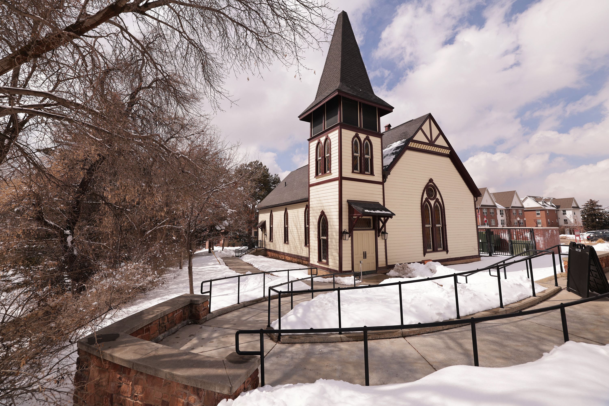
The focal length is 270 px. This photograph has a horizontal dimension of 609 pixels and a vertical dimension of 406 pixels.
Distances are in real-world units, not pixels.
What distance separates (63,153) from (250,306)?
6.18 meters

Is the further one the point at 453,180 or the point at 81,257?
the point at 453,180

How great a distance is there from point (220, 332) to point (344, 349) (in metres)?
2.89

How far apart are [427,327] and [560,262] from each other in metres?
7.56

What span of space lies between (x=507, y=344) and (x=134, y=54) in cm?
932

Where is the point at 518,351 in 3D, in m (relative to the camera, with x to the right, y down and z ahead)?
(3.44, 2.39, 4.25)

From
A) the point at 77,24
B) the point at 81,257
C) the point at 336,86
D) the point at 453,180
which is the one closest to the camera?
the point at 77,24

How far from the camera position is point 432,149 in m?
17.1

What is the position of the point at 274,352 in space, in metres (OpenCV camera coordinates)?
(-0.55, 2.73, 4.85)

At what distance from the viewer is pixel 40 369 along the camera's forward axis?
393 centimetres

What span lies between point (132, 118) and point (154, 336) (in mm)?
5234

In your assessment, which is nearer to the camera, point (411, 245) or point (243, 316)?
point (243, 316)

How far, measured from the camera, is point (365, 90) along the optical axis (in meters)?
15.2

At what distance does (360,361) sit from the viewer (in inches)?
169

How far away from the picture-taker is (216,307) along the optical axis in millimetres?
9141

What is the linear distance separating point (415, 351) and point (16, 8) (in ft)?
24.9

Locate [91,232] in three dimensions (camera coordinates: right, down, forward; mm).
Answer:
(-9869, 1361, 12320)

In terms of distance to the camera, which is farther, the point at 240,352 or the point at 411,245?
the point at 411,245

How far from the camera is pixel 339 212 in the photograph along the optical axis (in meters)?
13.1

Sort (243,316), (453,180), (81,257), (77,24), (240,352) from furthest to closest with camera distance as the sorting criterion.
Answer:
(453,180) > (81,257) > (243,316) > (77,24) > (240,352)

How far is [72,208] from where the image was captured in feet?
28.5

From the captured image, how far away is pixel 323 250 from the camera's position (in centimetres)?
1427

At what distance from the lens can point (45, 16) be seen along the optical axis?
11.5 ft
